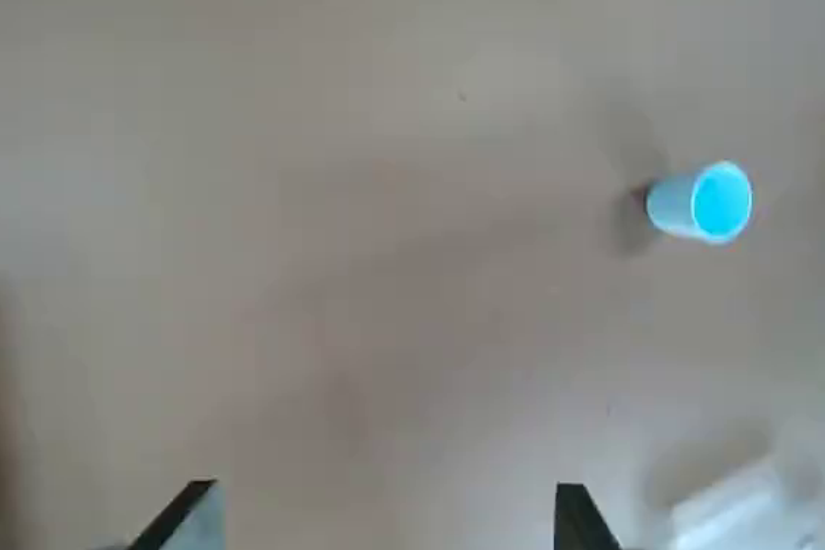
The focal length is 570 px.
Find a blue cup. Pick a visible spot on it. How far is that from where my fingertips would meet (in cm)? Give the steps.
Where the fingertips would meet: at (391, 491), depth: about 15.6 cm
Blue cup: at (704, 201), depth: about 61.1 cm
Forward = object depth - fingertip depth = 61.1 - 15.6 = 45.5 cm
Right of the fingertips: about 31.3 cm
Down from the fingertips: about -16.5 cm
Total distance = sqrt(forward^2 + right^2 + down^2) = sqrt(45.5^2 + 31.3^2 + (-16.5)^2) = 57.6 cm
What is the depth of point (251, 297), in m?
0.520
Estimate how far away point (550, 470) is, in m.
0.675
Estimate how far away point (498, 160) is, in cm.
57.8
